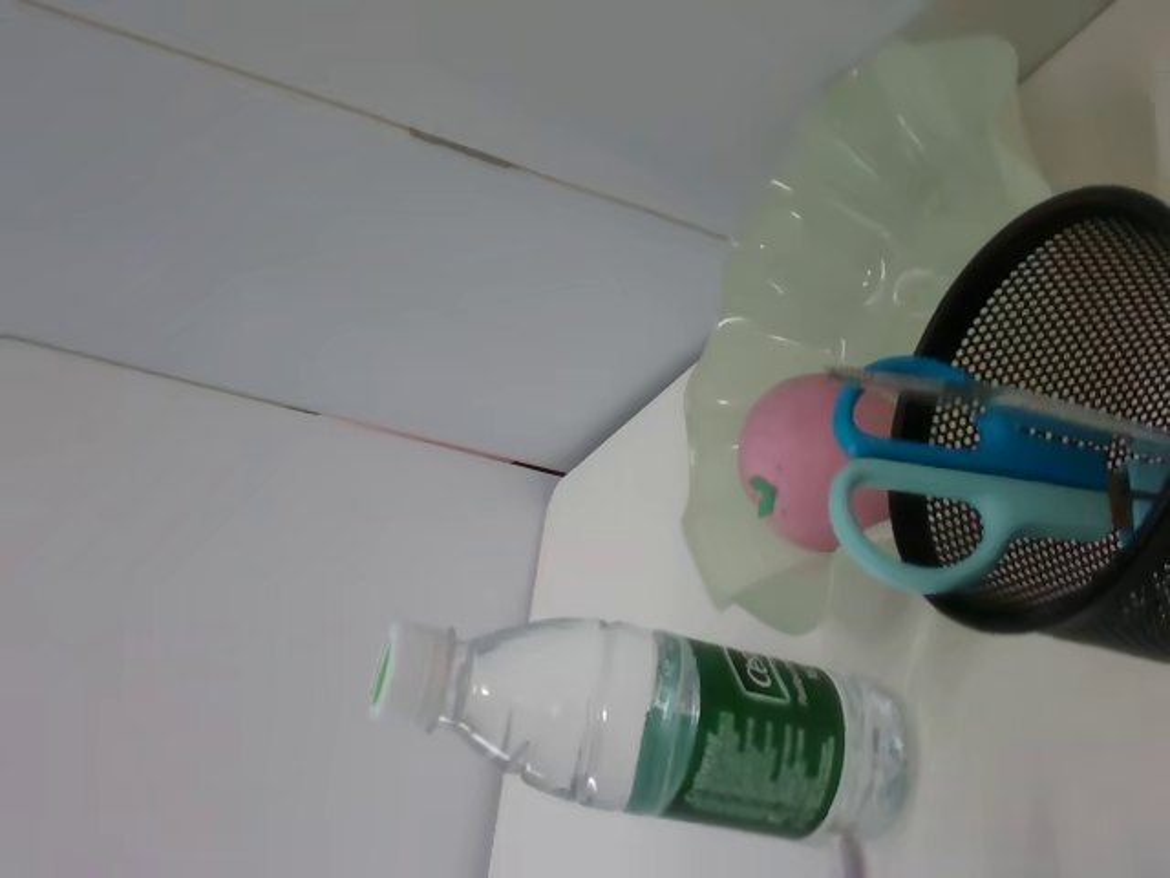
1. How much does the bottle measure along its longest side? Tell me briefly.
A ruler laid along the bottle would read about 18 cm.
2. In the real world, how wide is the bottle? Tell me briefly.
From the image, the width of the bottle is estimated at 6 cm.
3. how far between the bottle at (611,714) and the blue scissors at (1030,485)
Tell me briefly.
The distance from the bottle at (611,714) to the blue scissors at (1030,485) is 17 cm.
4. Estimate depth: the blue scissors at (1030,485). Tell me briefly.
From the viewpoint of this photo, the blue scissors at (1030,485) is 22 cm away.
